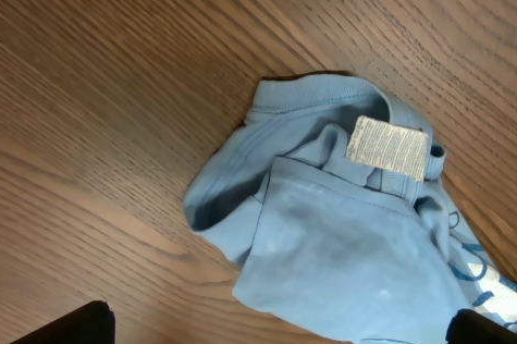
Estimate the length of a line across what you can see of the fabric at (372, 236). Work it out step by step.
True size ≈ 14.2 cm
Opposite edges: (264, 311), (442, 188)
Size in the image = √((442 − 264)² + (311 − 188)²) = 216 px
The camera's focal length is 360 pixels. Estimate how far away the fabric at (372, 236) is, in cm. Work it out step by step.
Distance = focal length × true size ÷ size in the image = 360 × 14.2 ÷ 216 = 23.7 cm
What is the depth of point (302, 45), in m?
0.202
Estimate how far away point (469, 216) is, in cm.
25.6
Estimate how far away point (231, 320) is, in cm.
28.6
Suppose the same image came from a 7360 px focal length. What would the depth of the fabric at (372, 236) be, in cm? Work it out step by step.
Distance = focal length × true size ÷ size in the image = 7360 × 14.2 ÷ 216 = 483.9 cm
